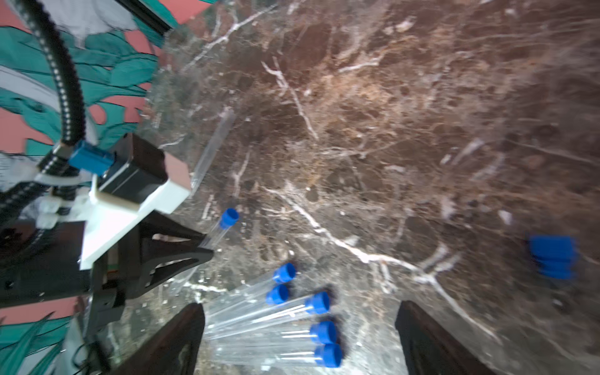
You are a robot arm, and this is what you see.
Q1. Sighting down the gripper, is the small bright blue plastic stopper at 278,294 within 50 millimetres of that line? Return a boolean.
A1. false

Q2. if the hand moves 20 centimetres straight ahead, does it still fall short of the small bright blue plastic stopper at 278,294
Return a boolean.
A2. false

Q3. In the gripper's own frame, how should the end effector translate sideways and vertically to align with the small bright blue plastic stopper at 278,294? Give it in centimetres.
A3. left by 1.9 centimetres, down by 8.4 centimetres

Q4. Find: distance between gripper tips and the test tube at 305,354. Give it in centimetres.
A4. about 12.8 centimetres

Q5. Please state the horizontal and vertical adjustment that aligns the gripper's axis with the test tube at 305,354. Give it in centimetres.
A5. right by 0.6 centimetres, down by 11.9 centimetres

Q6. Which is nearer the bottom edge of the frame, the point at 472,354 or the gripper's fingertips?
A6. the point at 472,354

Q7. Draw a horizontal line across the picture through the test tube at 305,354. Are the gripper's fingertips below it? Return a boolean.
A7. false

